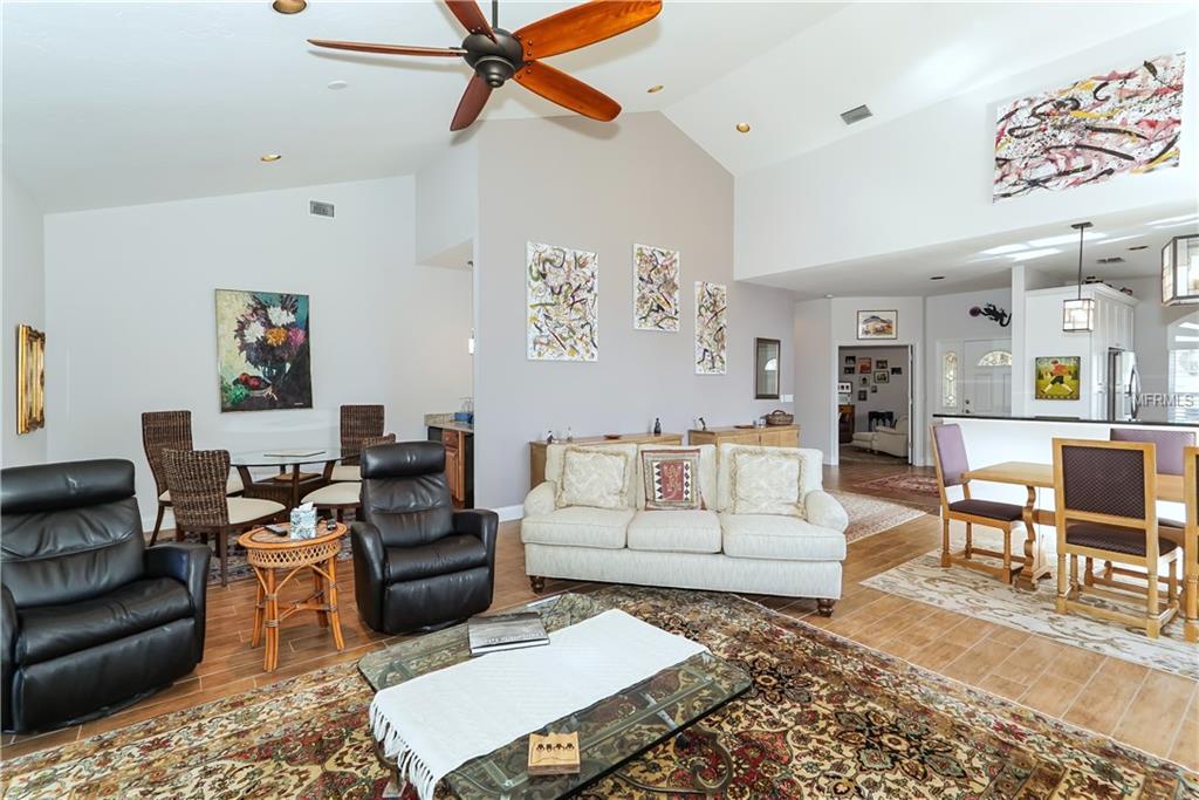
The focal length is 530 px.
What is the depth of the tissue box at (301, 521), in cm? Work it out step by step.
Edges: (303, 503), (303, 539)
Physical size: about 18.9 cm
Size in pixels = 539 - 503 = 36 px
Depth = focal length * physical size / size in pixels = 530 * 18.9 / 36 = 278.2 cm
